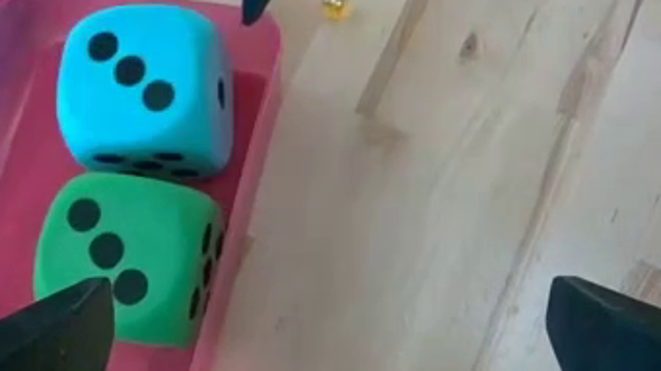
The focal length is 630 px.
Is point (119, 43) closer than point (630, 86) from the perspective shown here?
Yes

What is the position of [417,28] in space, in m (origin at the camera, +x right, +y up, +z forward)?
(0.053, 0.099, 0.404)

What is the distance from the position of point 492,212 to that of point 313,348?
0.129 meters

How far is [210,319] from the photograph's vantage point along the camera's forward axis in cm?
33.9

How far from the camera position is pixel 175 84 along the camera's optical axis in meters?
0.313

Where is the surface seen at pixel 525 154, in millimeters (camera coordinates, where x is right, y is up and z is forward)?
(113, 18, 380)

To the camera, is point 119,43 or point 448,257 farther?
point 448,257

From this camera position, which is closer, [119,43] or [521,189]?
[119,43]

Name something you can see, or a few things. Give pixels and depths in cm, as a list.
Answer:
- green die [127, 255]: 29.3 cm

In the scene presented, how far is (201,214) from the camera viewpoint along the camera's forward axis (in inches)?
12.24

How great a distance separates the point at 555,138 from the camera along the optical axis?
0.381 meters

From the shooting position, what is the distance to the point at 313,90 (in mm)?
397

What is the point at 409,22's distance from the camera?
1.329 feet

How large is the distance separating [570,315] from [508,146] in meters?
0.289

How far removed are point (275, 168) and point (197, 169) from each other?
0.057m

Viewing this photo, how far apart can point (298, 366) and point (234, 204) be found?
0.329ft

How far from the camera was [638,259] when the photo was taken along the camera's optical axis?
1.187 feet

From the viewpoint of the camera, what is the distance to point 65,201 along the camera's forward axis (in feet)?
0.983
